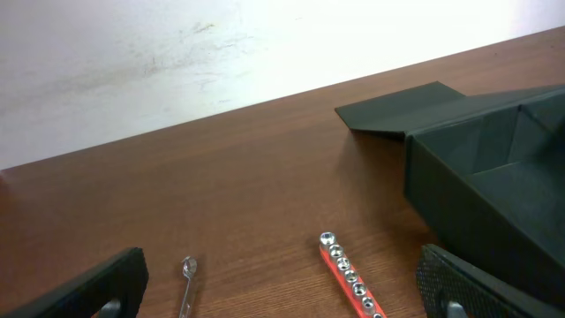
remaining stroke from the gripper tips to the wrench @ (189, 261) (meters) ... 0.150
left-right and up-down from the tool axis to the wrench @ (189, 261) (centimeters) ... 9.7 to the left, 15.5 down
